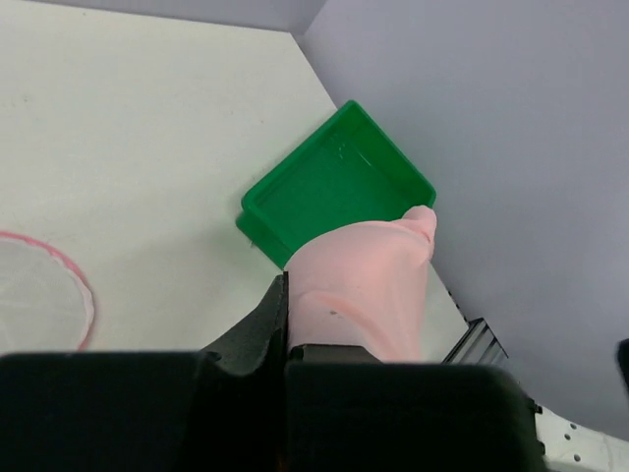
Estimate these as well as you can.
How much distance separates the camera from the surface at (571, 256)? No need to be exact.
about 63 centimeters
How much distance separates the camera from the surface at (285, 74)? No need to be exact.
about 73 centimeters
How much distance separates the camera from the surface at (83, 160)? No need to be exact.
about 43 centimeters
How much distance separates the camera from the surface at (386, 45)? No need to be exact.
about 73 centimeters
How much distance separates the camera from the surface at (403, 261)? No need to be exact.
about 14 centimeters
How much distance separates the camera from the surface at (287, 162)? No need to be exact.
about 53 centimeters
